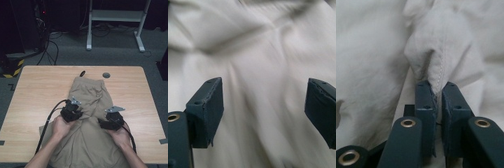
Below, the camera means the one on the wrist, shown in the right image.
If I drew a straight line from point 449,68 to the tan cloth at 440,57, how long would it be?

About 10 mm, straight-line.

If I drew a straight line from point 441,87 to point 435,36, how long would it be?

About 42 mm, straight-line.

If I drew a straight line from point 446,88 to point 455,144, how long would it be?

About 33 mm, straight-line.

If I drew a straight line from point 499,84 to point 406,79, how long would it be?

About 74 mm, straight-line.

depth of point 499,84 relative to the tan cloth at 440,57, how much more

Something like 24 mm.

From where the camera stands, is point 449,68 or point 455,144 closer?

Point 455,144, by the look of it.

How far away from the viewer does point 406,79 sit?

It's 133 mm away.

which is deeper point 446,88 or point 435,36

point 435,36

